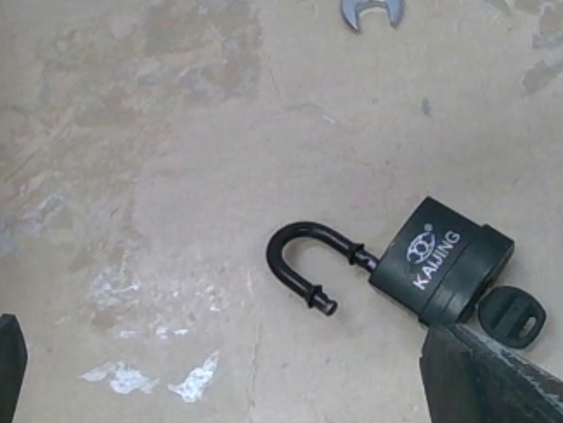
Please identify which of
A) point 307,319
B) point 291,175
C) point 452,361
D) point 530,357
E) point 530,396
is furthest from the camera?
point 291,175

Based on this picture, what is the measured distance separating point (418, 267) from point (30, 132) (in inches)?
9.78

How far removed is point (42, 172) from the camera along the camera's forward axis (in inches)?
17.19

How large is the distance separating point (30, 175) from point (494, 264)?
268 mm

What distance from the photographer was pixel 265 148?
41.9 centimetres

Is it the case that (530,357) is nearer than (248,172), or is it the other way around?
(530,357)

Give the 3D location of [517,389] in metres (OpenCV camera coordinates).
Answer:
(0.033, 0.025, 0.104)

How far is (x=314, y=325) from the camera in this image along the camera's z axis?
14.89 inches

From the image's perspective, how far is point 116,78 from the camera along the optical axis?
452mm

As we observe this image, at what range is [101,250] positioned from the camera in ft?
1.35

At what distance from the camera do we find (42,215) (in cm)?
42.6

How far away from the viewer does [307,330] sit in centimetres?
37.8

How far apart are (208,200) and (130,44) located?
0.12 metres

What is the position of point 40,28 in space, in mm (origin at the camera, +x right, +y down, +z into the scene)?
(-156, -118, 477)

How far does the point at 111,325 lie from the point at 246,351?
2.97 inches

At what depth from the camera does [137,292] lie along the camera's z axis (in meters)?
0.40

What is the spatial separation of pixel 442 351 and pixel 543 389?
0.112 feet

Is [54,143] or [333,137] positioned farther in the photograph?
[54,143]

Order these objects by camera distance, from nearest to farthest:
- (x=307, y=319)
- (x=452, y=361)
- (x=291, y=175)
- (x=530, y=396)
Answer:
(x=530, y=396), (x=452, y=361), (x=307, y=319), (x=291, y=175)

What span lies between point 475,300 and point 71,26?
0.30 meters

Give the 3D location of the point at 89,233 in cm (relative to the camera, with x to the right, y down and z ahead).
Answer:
(-10.9, 1.2, 41.7)

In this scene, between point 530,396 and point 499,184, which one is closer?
point 530,396

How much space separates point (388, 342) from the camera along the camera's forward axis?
369mm
